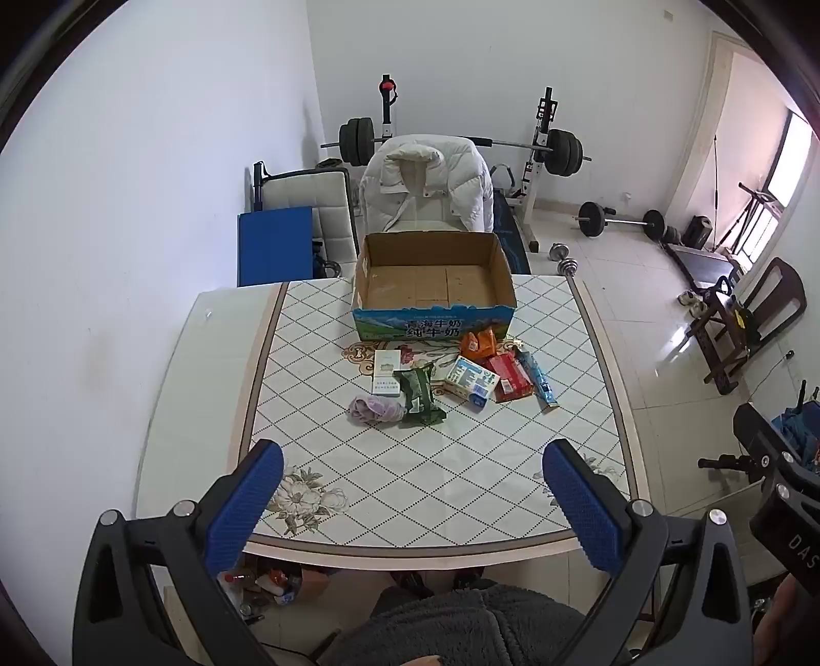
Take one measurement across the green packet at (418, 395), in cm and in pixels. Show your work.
True size ≈ 11.0 cm
Edges: (413, 368), (425, 424)
Apparent size = √((425 − 413)² + (424 − 368)²) = 57 px
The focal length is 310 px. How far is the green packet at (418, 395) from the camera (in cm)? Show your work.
Depth = focal length × true size ÷ apparent size = 310 × 11.0 ÷ 57 = 59.8 cm
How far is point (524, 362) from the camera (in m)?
0.645
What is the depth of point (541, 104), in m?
1.353
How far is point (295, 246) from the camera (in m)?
1.058
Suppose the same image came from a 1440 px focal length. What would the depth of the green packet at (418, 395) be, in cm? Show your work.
Depth = focal length × true size ÷ apparent size = 1440 × 11.0 ÷ 57 = 277.9 cm
